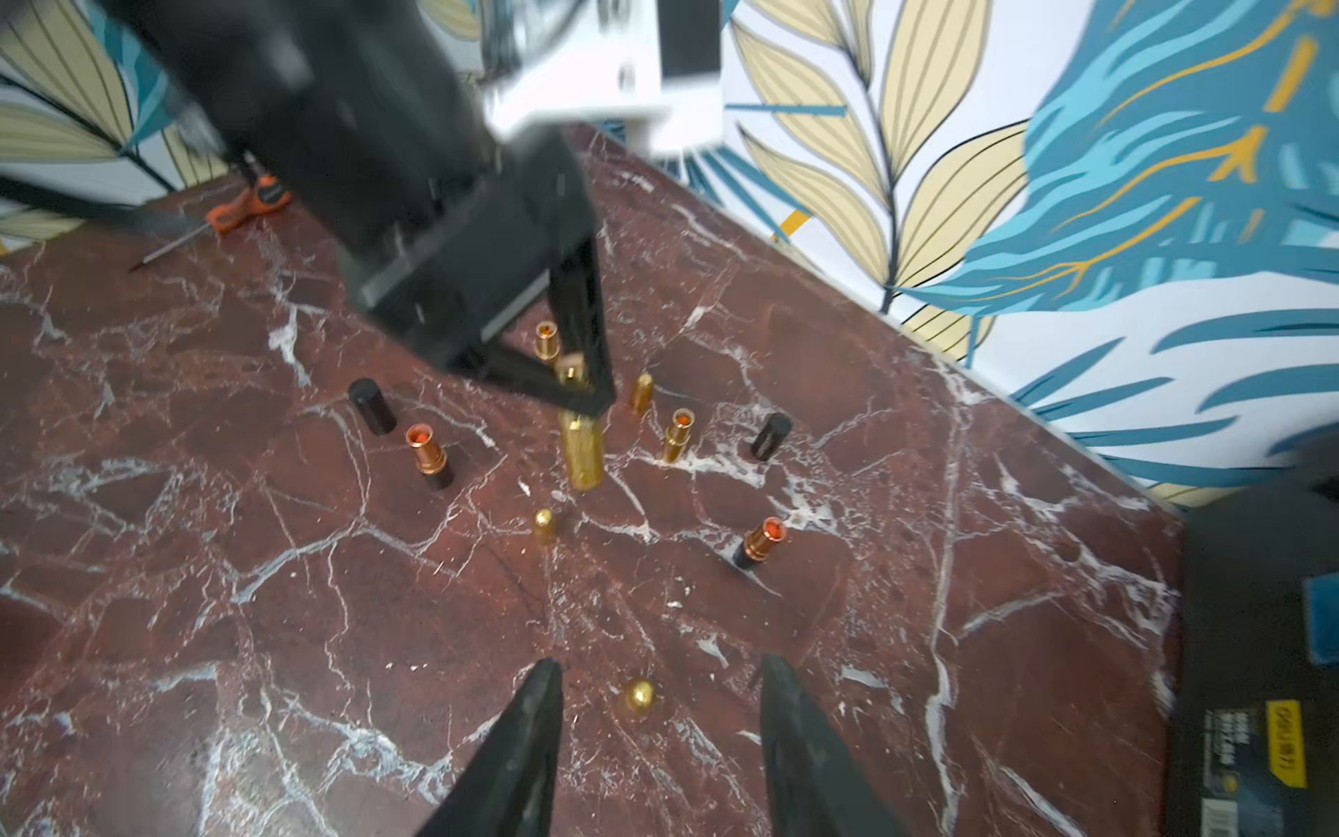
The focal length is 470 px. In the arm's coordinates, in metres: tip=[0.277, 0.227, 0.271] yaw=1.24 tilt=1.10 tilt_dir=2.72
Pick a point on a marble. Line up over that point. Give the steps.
Marble: pixel (362, 617)
Going straight down, the gripper lands at: (584, 745)
Offset right in the image: about -0.155 m
Offset up in the image: about 0.063 m
Image right, in the arm's axes = (cos(yaw), sin(yaw)) = (cos(1.24), sin(1.24)) = (0.325, 0.946)
Image up, in the arm's axes = (-sin(yaw), cos(yaw)) = (-0.946, 0.325)
Move = offset right * image right + offset up * image up = -0.155 * (0.325, 0.946) + 0.063 * (-0.946, 0.325) = (-0.110, -0.126) m
Goal = tip + move = (0.277, 0.227) + (-0.110, -0.126) = (0.167, 0.101) m
Distance to move = sqrt((-0.110)^2 + (-0.126)^2) = 0.167 m
Already lined up (within 0.02 m)? 0.167 >= 0.02, so no
